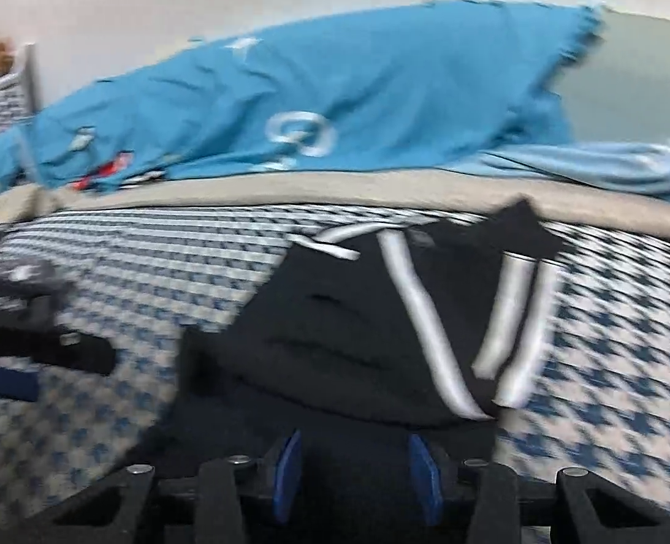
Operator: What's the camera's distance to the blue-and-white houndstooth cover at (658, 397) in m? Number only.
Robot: 0.174
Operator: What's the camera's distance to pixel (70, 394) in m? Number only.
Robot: 0.277
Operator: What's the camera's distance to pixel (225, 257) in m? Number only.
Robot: 0.373
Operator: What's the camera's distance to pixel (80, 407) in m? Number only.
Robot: 0.264
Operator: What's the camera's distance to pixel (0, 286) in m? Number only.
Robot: 0.132
